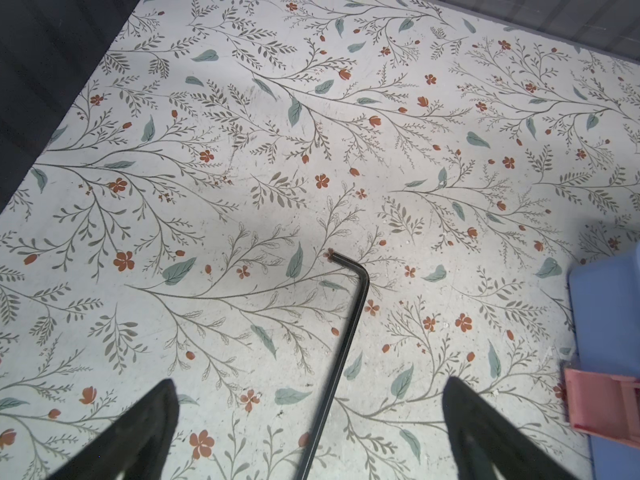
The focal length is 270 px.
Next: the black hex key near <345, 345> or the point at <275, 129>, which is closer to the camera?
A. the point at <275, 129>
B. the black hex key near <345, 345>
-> B
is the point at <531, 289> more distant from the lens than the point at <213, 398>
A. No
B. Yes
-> B
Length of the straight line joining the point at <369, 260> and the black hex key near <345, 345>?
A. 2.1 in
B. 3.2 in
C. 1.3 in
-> B
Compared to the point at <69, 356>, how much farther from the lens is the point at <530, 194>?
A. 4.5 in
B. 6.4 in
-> A
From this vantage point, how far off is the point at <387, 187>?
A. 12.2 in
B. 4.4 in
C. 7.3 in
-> A
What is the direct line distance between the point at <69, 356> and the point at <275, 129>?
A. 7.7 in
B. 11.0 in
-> B
